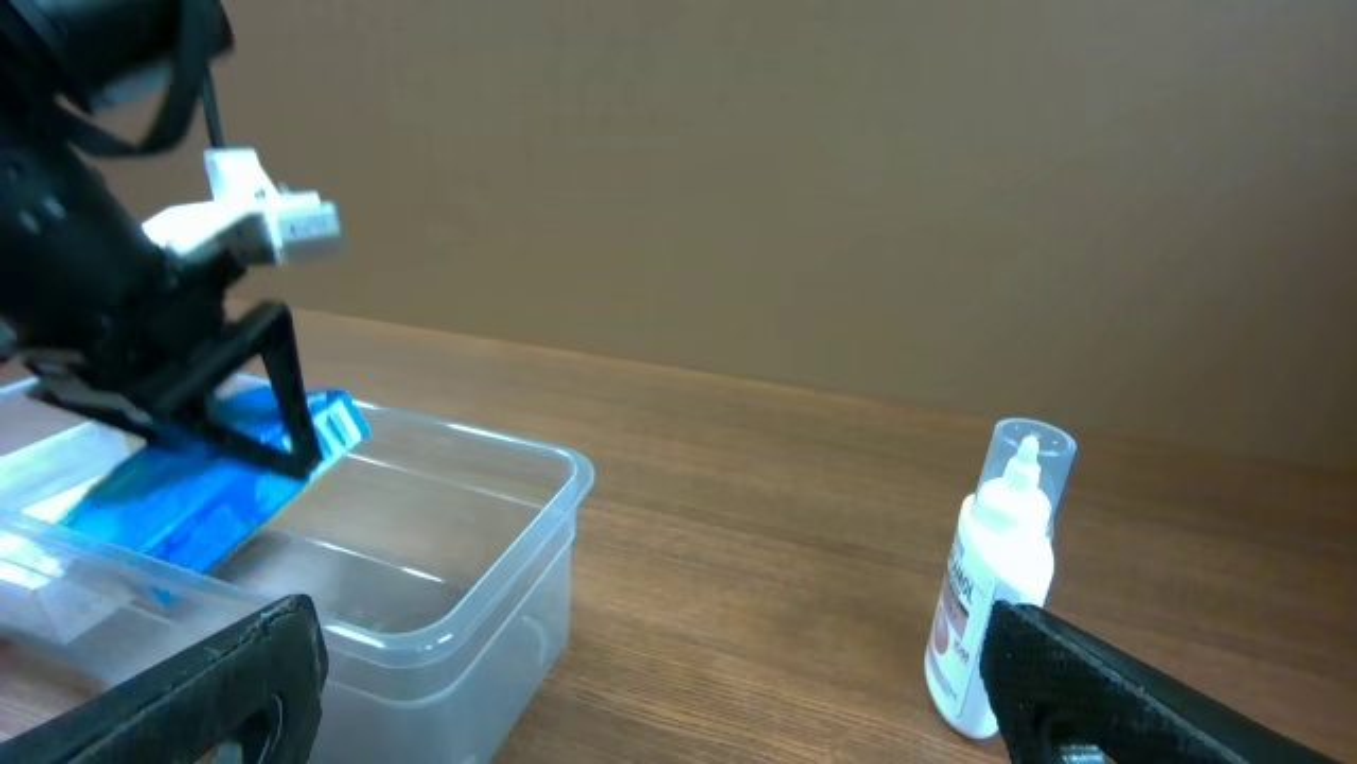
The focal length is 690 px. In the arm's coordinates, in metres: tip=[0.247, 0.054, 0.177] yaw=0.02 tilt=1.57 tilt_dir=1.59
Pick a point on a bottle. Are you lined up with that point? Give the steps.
Bottle: at (1001, 563)
Spot straight below the gripper: below the image
Error right in the image ≈ 0.132 m
Error up in the image ≈ 0.142 m
Image right, in the arm's axes = (cos(yaw), sin(yaw)) = (cos(0.02), sin(0.02)) = (1.000, 0.020)
Image up, in the arm's axes = (-sin(yaw), cos(yaw)) = (-0.020, 1.000)
Move = error right × image right + error up × image up = 0.132 × (1.000, 0.020) + 0.142 × (-0.020, 1.000) = (0.129, 0.145) m
Target = tip + move = (0.247, 0.054) + (0.129, 0.145) = (0.376, 0.199) m
Distance to move = √(0.129² + 0.145²) = 0.194 m
Lined up (within 0.02 m)? 0.194 ≥ 0.02, so no
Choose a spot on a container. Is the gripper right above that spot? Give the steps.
Container: at (420, 542)
Spot straight below the gripper: below the image
Error right in the image ≈ -0.130 m
Error up in the image ≈ 0.232 m
Image right, in the arm's axes = (cos(yaw), sin(yaw)) = (cos(0.02), sin(0.02)) = (1.000, 0.020)
Image up, in the arm's axes = (-sin(yaw), cos(yaw)) = (-0.020, 1.000)
Move = error right × image right + error up × image up = -0.130 × (1.000, 0.020) + 0.232 × (-0.020, 1.000) = (-0.135, 0.229) m
Target = tip + move = (0.247, 0.054) + (-0.135, 0.229) = (0.112, 0.283) m
Distance to move = √((-0.135)² + 0.229²) = 0.266 m
Lined up (within 0.02 m)? 0.266 ≥ 0.02, so no
